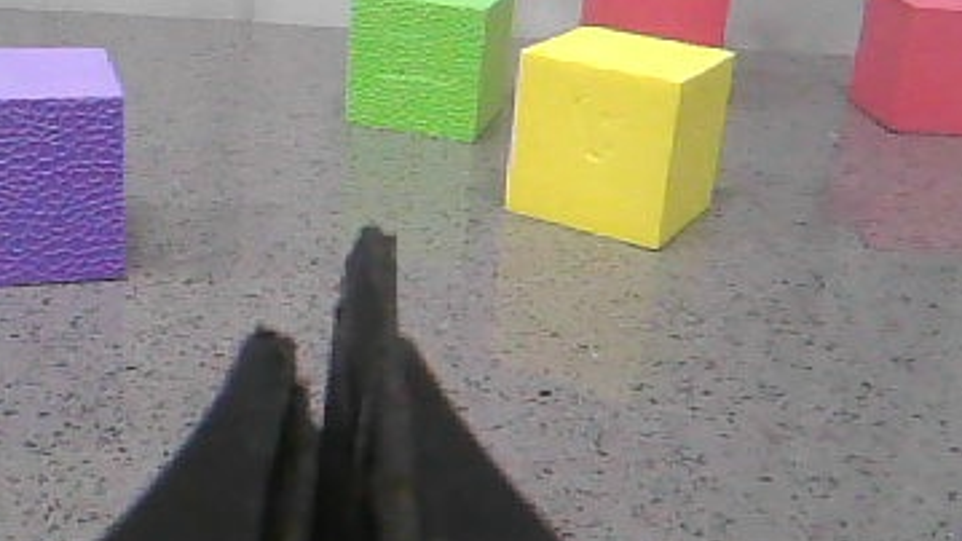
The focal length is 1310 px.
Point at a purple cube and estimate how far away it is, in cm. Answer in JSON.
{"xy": [22, 124], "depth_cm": 38.7}
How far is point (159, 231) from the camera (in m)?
0.45
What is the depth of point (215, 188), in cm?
49.4
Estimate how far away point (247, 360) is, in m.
0.12
